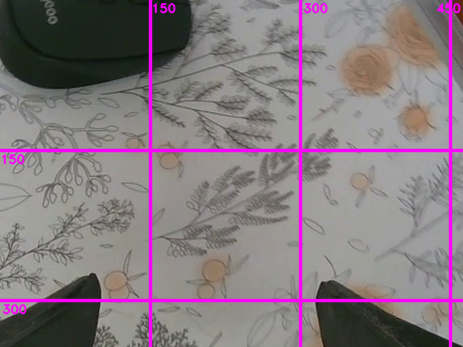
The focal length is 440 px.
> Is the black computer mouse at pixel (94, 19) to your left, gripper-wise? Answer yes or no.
yes
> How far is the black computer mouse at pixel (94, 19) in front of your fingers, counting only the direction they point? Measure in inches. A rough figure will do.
5 in
